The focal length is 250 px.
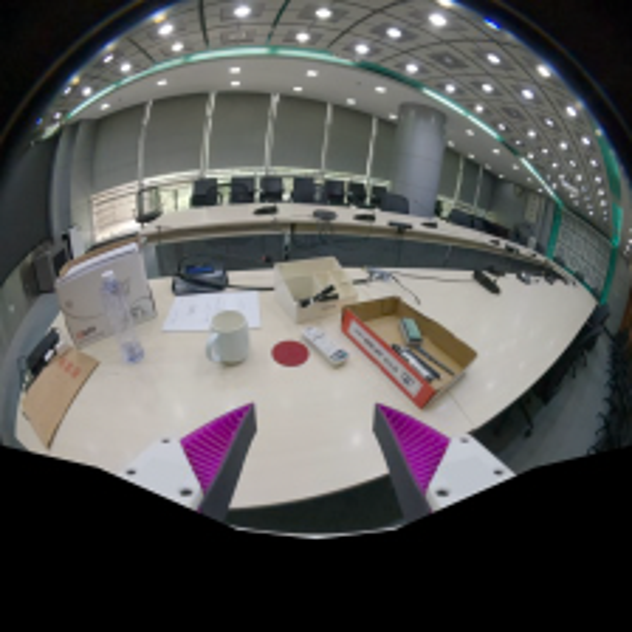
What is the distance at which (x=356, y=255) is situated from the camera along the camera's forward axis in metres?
2.622

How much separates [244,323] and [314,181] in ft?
16.718

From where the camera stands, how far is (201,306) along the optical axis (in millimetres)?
714

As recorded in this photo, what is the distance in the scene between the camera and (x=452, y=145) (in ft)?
16.654

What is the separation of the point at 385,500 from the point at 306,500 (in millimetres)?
1024

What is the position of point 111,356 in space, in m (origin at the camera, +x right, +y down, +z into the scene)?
(-0.547, 0.112, 0.469)

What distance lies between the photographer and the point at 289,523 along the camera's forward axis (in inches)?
33.64

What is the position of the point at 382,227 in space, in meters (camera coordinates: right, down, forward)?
(0.588, -0.795, 2.088)

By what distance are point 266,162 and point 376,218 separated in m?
3.500

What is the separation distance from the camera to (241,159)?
4176 mm

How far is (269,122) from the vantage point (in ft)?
12.825

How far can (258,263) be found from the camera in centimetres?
221.3

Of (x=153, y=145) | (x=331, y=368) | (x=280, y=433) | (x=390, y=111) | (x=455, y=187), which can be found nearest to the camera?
(x=280, y=433)

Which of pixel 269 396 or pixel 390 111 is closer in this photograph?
pixel 269 396

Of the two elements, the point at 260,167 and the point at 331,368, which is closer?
the point at 331,368

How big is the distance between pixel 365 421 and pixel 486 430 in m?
1.538

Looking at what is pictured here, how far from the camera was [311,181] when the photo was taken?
4.710 meters

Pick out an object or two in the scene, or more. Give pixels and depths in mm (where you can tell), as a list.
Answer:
- tan board (57, 399)
- open wooden box (413, 345): 654 mm
- pale round-cornered table (170, 424): 374 mm
- small red round coaster (292, 354): 593 mm
- white mug (229, 337): 488 mm
